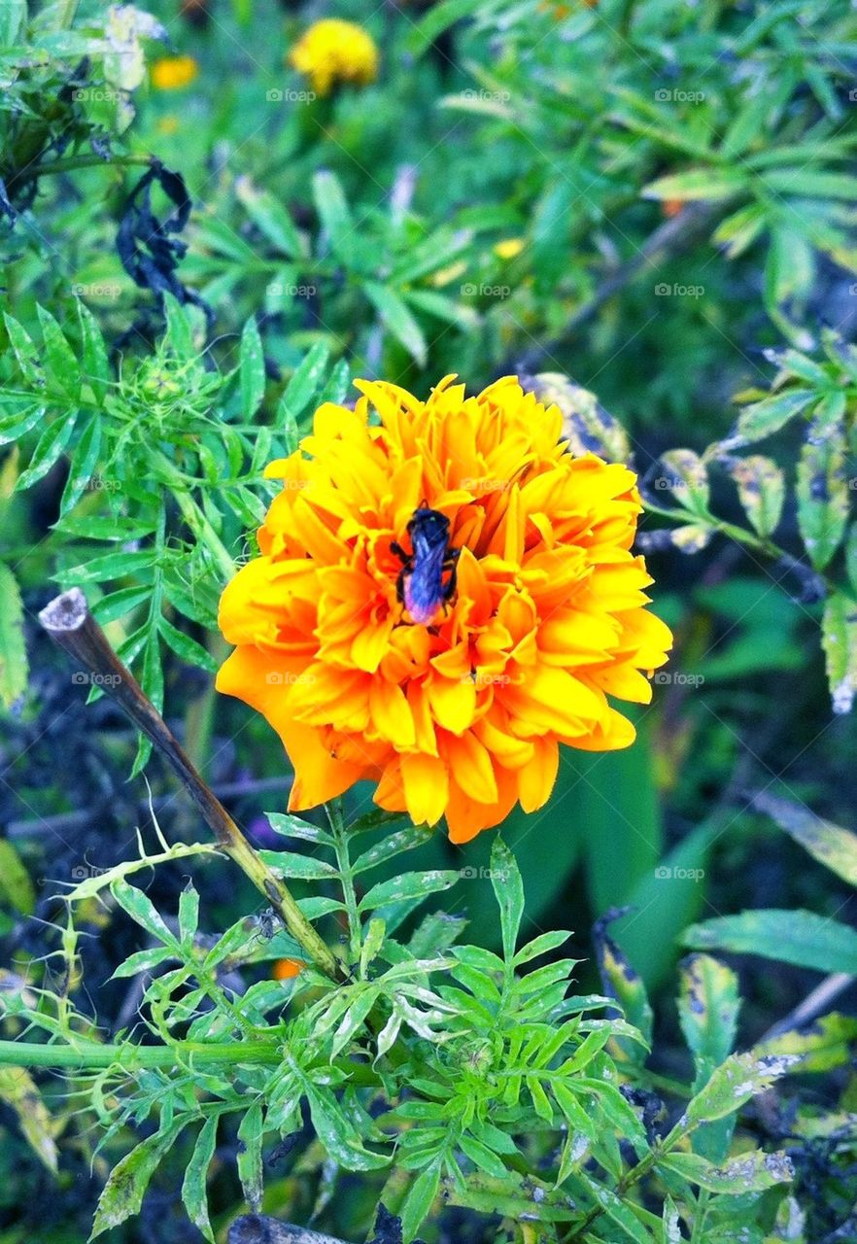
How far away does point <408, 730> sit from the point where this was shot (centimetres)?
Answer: The depth is 24.9 cm.
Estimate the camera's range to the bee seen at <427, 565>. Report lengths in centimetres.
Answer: That's 26.0 cm.
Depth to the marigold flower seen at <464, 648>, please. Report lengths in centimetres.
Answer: Roughly 25.7 cm.
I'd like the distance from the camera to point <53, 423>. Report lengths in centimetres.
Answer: Depth: 28.4 cm.
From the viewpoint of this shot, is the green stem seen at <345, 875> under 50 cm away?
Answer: Yes
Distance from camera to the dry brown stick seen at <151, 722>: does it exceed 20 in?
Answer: No
